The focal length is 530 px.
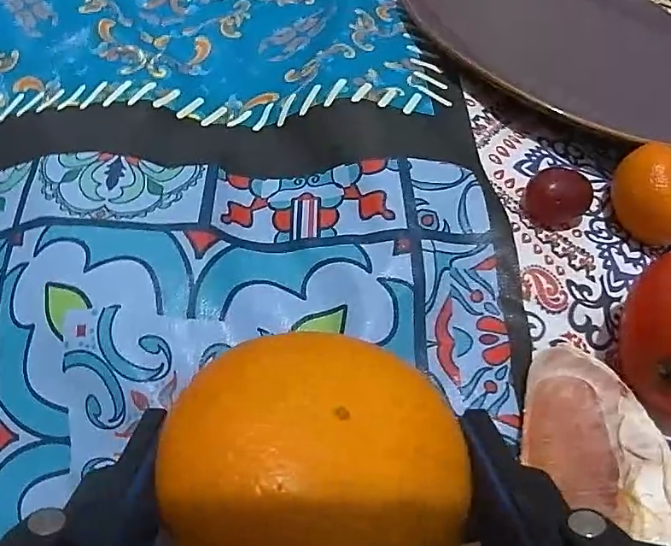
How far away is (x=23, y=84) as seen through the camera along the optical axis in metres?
0.181

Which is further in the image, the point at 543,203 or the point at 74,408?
the point at 543,203

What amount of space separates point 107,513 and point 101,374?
5.9 cm

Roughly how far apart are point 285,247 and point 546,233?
89 millimetres

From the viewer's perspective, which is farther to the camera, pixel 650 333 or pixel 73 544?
pixel 650 333

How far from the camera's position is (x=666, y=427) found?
0.130 m

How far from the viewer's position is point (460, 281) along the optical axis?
0.504 feet

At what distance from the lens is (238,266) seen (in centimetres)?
15.0

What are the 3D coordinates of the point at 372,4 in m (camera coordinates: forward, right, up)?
(0.231, 0.019, 0.130)

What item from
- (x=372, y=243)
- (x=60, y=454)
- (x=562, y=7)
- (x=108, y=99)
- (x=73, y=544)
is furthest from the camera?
(x=562, y=7)

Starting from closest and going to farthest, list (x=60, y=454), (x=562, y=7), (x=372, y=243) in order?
(x=60, y=454) → (x=372, y=243) → (x=562, y=7)

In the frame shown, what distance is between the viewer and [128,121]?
0.178 meters

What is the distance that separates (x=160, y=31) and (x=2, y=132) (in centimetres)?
8.4

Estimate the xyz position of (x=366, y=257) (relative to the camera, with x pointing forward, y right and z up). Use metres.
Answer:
(0.156, 0.009, 0.005)

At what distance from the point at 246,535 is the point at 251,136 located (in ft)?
0.472

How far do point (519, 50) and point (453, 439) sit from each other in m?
0.208

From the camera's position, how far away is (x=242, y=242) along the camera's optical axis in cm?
15.7

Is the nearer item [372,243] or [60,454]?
[60,454]

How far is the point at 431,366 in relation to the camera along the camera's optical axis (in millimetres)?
140

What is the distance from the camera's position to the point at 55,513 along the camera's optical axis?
7.1 centimetres

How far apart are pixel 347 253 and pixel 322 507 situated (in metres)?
0.089

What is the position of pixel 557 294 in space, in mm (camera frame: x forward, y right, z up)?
(155, 70, -6)

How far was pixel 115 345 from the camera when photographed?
13.0 centimetres
